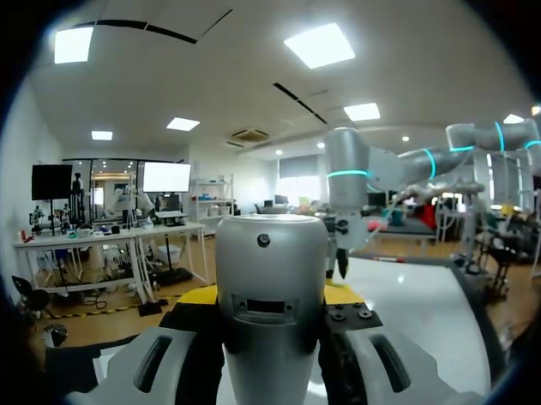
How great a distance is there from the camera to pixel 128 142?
3589mm

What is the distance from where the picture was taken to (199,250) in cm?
343.4

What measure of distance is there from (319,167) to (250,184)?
7.411 feet

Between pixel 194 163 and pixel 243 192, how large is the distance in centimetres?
185.4

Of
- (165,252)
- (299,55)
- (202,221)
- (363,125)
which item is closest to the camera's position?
(299,55)

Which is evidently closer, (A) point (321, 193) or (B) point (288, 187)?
(A) point (321, 193)

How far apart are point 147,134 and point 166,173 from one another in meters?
2.581

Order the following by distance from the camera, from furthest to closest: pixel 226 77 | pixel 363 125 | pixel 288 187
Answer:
pixel 288 187 → pixel 363 125 → pixel 226 77

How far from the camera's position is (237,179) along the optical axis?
220.65 inches

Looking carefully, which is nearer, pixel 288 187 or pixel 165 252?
pixel 165 252

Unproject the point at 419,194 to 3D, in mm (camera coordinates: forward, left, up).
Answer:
(1246, -1357, 86)

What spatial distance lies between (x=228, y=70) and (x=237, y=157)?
3822 mm

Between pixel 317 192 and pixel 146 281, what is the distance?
15.953ft

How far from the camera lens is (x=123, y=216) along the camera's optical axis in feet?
6.801

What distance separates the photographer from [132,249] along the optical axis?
1266 mm

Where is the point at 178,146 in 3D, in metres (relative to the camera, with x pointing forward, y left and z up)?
(4.699, 2.700, 1.659)

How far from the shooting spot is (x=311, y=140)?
172.46 inches

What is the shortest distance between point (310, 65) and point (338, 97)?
3.270 feet

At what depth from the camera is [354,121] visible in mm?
3221

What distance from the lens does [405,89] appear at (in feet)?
5.682

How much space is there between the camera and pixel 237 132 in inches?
160.50

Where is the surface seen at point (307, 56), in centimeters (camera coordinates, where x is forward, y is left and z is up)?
(148.9, -39.1, 160.9)

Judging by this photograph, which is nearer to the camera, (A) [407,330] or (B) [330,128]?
(A) [407,330]
